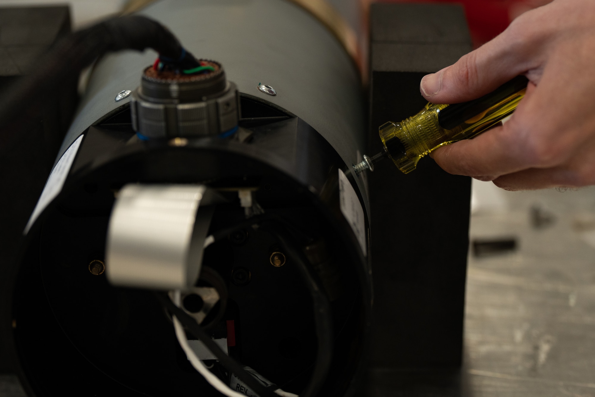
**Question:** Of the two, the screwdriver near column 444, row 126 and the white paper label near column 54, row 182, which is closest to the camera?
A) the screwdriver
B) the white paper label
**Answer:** B)

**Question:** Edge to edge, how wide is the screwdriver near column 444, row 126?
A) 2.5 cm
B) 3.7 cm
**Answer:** A)

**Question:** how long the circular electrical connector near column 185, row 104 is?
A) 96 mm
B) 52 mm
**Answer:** B)

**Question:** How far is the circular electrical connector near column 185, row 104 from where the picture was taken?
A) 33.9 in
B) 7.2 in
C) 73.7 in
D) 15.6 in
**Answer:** D)

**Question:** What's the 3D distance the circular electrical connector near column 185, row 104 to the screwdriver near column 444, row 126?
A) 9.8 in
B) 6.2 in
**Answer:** B)

